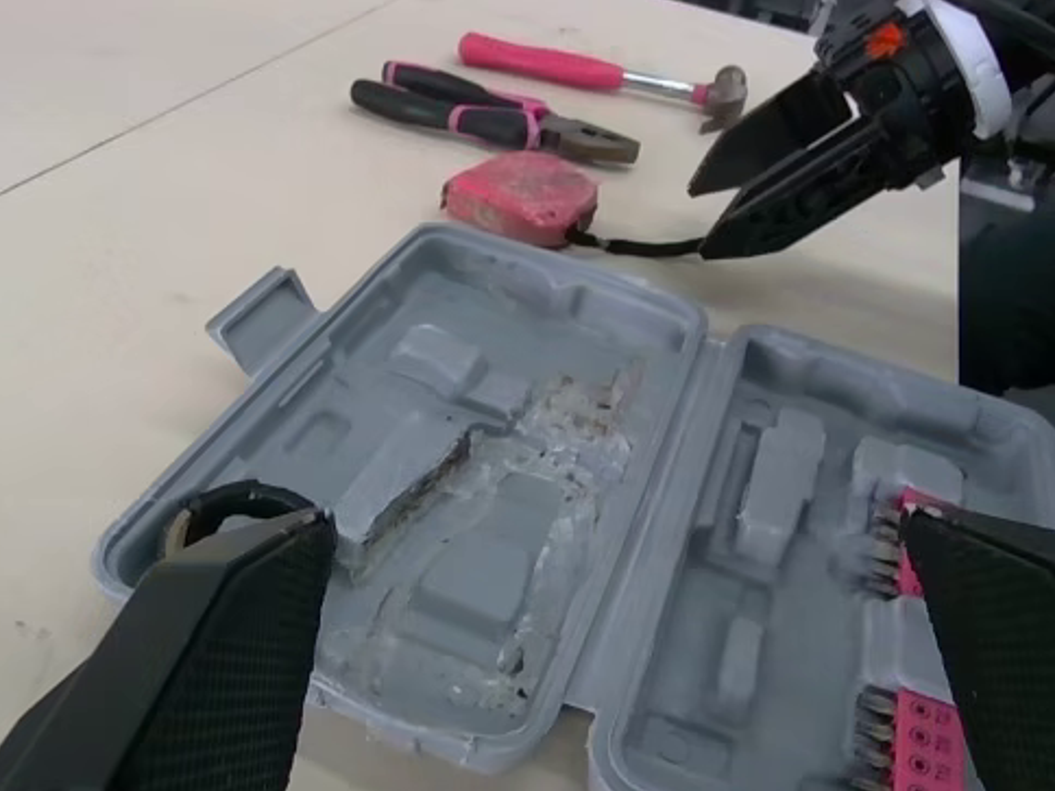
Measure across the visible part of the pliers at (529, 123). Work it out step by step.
Real size ≈ 15.2 cm
Edge pixels: (355, 81), (637, 149)
Size in the image = sqrt((637 - 355)^2 + (149 - 81)^2) = 290 px
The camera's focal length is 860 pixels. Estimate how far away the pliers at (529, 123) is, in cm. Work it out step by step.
Distance = focal length * real size / size in the image = 860 * 15.2 / 290 = 45.1 cm
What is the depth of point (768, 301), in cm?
37.2
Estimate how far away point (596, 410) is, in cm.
28.6
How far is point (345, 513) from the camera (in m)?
0.23
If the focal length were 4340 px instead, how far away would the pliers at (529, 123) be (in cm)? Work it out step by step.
Distance = focal length * real size / size in the image = 4340 * 15.2 / 290 = 227.5 cm
